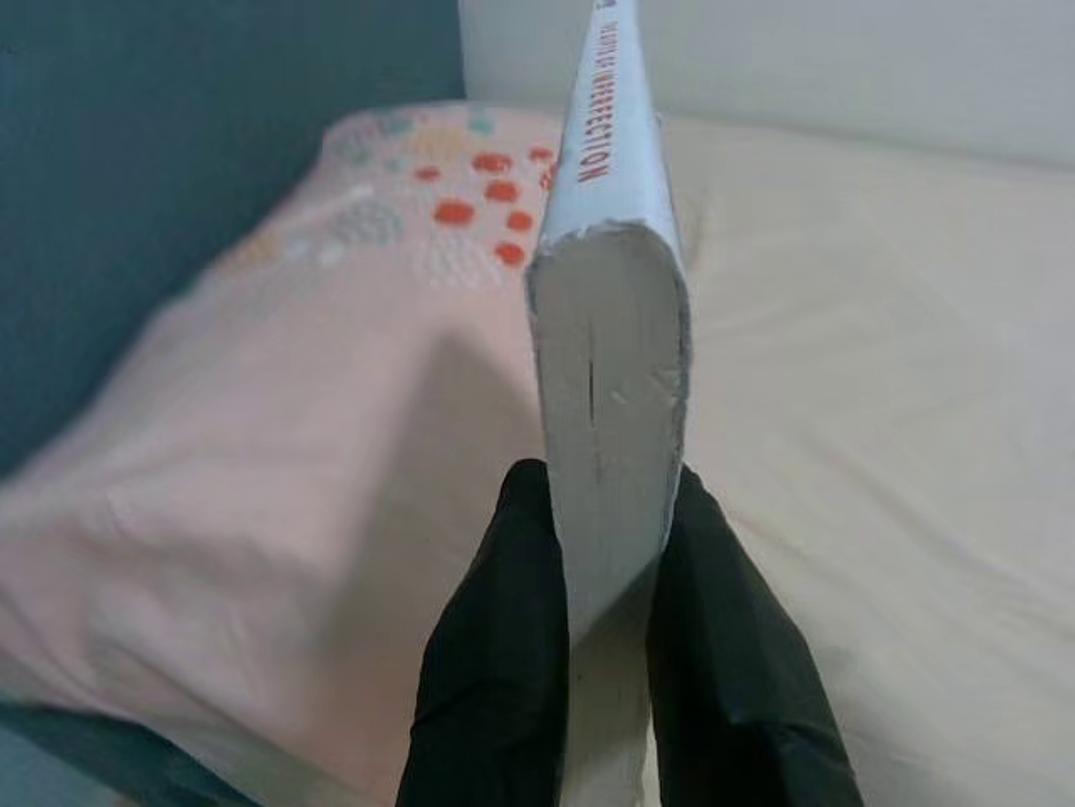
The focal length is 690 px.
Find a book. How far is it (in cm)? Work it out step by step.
Location: (607, 284)
Edge pixels: (542, 408), (686, 398)
Size in pixels = sqrt((686 - 542)^2 + (408 - 398)^2) = 144 px
Actual size ≈ 1.4 cm
Distance from the camera = focal length * actual size / size in pixels = 690 * 1.4 / 144 = 6.7 cm
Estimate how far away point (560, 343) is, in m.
0.066
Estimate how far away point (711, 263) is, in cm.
68.8
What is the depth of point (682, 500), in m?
0.079
